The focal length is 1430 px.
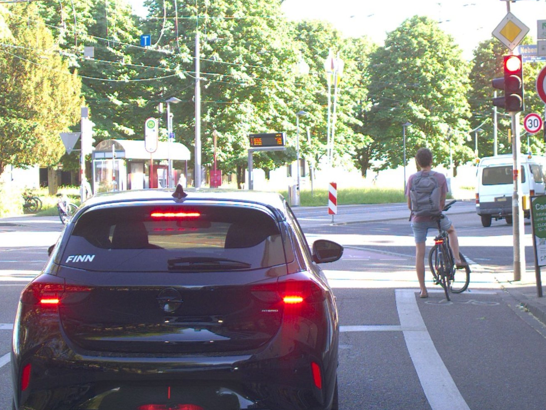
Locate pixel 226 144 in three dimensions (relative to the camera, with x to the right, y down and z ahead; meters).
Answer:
(-2.51, -3.20, 76.07)

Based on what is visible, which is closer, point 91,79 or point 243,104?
point 91,79

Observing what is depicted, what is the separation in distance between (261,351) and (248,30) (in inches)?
2703

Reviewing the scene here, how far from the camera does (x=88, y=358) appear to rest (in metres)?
6.93

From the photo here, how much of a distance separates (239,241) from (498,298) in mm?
11226

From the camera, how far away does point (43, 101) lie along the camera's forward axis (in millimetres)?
62447

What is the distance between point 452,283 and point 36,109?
153 feet

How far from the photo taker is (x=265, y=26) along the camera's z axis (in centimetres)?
7468

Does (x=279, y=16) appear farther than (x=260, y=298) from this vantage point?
Yes

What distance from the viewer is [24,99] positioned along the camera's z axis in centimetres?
6366

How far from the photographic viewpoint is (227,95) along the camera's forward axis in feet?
249

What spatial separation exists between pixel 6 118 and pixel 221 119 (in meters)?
16.2

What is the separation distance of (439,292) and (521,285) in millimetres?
2708

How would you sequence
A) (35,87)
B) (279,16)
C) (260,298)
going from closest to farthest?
(260,298), (35,87), (279,16)

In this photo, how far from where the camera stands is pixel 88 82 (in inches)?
2541

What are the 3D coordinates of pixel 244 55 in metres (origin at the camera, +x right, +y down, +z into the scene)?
(-1.50, -7.62, 73.32)

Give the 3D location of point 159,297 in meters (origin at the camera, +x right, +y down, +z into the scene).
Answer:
(-0.55, 0.45, 6.94)

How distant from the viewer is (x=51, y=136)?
208 ft

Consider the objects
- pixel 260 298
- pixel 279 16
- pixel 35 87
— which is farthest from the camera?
pixel 279 16

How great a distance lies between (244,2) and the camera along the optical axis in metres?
74.5

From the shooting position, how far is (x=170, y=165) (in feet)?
208

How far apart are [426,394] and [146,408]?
11.9 feet

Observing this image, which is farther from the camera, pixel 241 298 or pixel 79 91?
pixel 79 91
